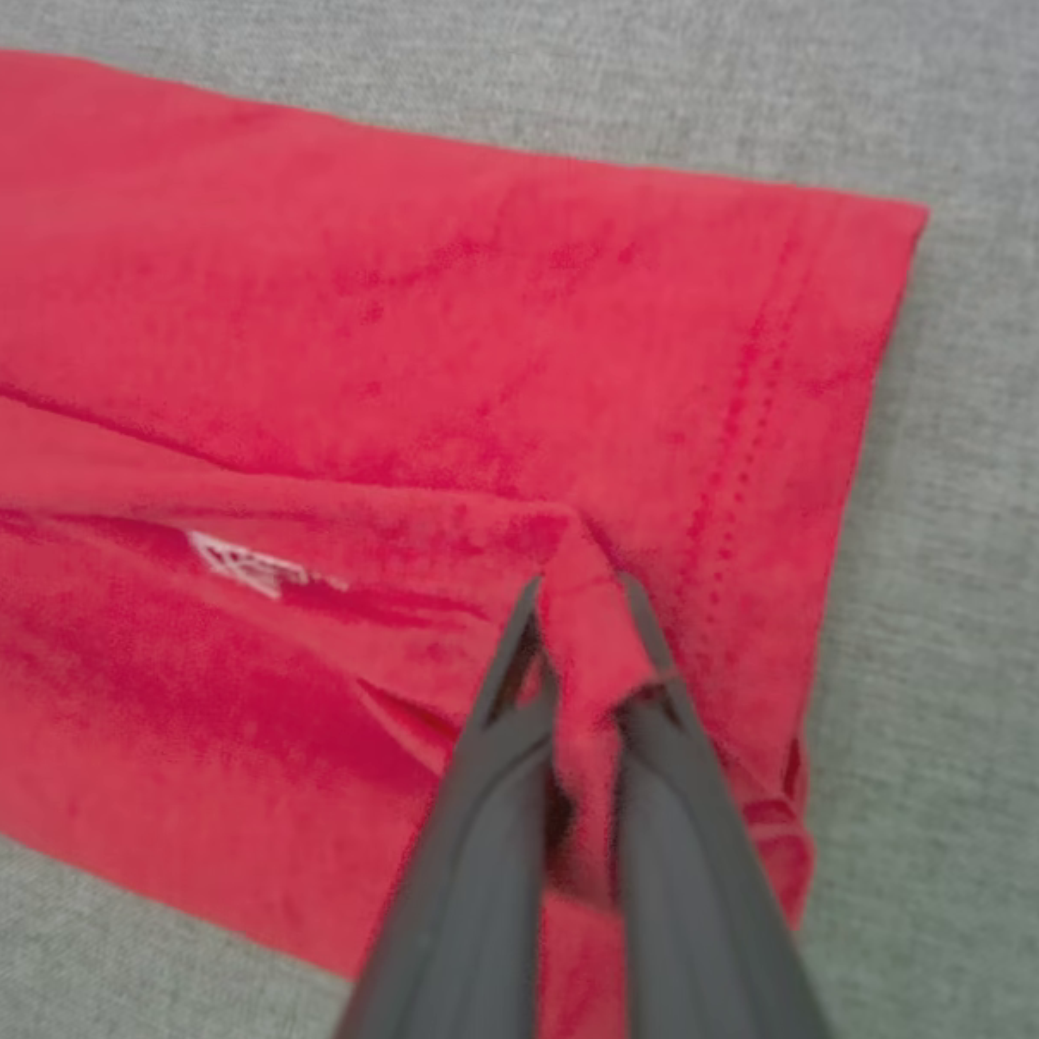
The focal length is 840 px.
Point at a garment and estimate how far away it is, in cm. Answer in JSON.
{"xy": [67, 398], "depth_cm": 14.4}
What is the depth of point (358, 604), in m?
0.129
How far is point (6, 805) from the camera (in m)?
0.142
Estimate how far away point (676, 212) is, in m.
0.129
